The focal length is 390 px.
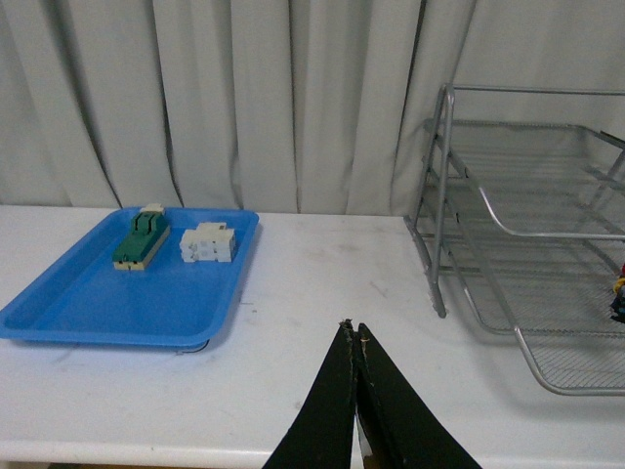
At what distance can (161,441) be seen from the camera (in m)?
0.36

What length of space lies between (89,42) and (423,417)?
716mm

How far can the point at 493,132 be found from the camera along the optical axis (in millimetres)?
640

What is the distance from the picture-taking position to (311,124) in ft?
2.12

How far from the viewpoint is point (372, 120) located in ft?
2.09

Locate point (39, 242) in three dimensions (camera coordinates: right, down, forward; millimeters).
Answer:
(-463, 4, 655)

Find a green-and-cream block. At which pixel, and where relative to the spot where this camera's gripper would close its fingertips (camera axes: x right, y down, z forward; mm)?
[143,240], offset (-273, -21, 505)

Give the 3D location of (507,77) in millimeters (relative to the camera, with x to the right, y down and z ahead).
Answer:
(301, -251, 596)

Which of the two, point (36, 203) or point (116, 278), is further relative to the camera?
point (36, 203)

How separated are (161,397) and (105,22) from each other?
53.9 centimetres

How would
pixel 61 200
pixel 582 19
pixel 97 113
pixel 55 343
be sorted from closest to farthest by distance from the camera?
1. pixel 55 343
2. pixel 582 19
3. pixel 97 113
4. pixel 61 200

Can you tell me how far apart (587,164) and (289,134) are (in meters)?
0.51

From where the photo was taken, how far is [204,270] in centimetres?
58.9

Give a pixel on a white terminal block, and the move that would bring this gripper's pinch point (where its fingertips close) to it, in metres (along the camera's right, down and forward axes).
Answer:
(207, 242), offset (-0.169, -0.018, 0.494)

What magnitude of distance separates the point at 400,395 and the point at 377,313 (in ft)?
1.48

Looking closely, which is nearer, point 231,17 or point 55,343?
point 55,343

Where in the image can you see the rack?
[528,210]

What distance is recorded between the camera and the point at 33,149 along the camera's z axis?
70.9 centimetres

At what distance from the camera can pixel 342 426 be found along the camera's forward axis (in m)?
0.07

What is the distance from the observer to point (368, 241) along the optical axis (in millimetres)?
675
